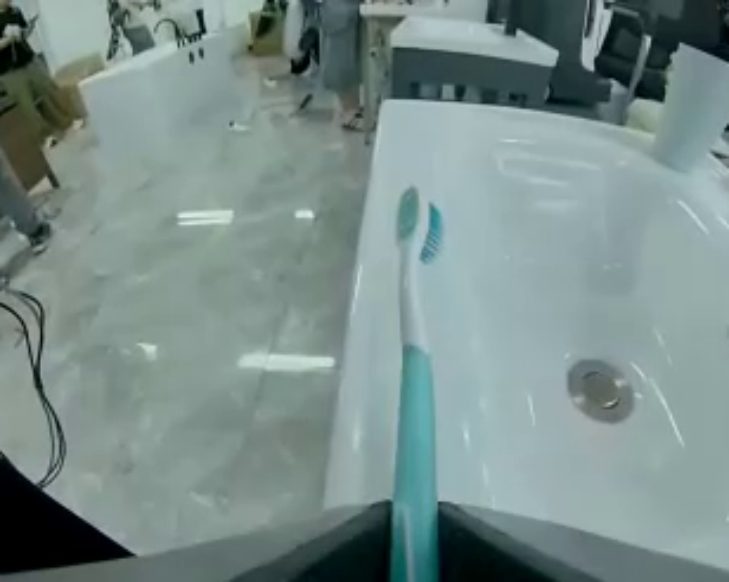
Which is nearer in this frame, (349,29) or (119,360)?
(119,360)

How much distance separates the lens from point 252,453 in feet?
2.865

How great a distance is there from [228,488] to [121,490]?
32.1 cm

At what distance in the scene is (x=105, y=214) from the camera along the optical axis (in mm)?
1763

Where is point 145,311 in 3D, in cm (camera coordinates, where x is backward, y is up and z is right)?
(-123.9, -5.9, -80.5)

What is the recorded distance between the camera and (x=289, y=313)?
47.02 inches

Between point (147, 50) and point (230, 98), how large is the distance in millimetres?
836

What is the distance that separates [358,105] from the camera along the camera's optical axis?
224.1cm

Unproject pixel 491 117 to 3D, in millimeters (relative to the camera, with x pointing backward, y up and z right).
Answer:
(-361, 195, 133)

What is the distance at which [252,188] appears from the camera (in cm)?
178.7

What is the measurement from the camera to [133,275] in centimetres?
138.0

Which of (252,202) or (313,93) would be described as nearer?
(252,202)

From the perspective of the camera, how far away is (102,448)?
887 mm

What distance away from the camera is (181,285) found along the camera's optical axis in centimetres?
132.2

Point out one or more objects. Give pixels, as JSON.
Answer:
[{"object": "teal toothbrush", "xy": [415, 448]}, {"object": "white sink counter", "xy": [479, 164]}]

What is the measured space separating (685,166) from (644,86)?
0.881 m

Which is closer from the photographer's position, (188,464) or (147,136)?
(188,464)

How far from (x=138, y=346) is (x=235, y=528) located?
70.6cm
